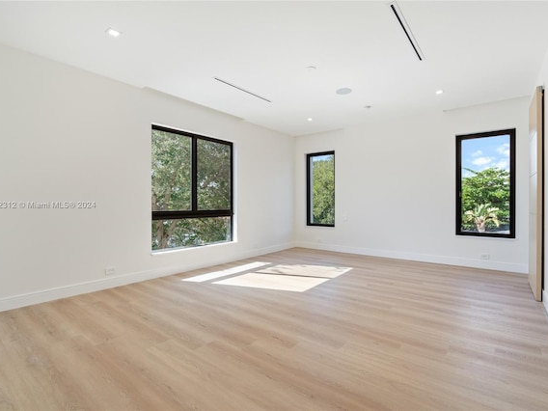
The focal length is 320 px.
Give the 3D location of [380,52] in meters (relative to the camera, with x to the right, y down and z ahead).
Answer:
(1.18, -1.68, 3.49)

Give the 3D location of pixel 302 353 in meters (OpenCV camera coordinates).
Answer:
(0.22, 1.14, 2.46)

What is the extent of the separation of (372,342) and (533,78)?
4.11 meters

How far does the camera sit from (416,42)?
328 centimetres

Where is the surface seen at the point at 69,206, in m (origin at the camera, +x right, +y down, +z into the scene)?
(-2.47, 0.02, 3.93)

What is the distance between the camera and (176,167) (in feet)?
17.2

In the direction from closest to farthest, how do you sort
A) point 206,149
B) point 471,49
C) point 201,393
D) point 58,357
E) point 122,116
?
point 201,393
point 58,357
point 471,49
point 122,116
point 206,149

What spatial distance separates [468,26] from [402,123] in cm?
317

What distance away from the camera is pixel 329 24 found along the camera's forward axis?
2.99 metres

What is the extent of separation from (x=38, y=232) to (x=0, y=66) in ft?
5.93

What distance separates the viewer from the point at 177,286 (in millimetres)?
4354

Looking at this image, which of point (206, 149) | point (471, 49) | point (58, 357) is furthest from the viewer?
point (206, 149)

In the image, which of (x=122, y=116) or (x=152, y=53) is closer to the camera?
(x=152, y=53)

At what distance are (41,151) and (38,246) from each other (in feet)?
3.53

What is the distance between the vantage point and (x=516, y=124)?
495cm

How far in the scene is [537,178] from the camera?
343 cm

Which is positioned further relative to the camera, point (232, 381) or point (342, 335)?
point (342, 335)

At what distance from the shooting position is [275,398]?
194 centimetres

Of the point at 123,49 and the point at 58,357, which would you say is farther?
the point at 123,49

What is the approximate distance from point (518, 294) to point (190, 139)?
5.17 meters

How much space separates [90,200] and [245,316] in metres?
2.53

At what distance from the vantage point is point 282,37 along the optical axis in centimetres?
320

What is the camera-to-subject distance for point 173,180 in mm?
5157
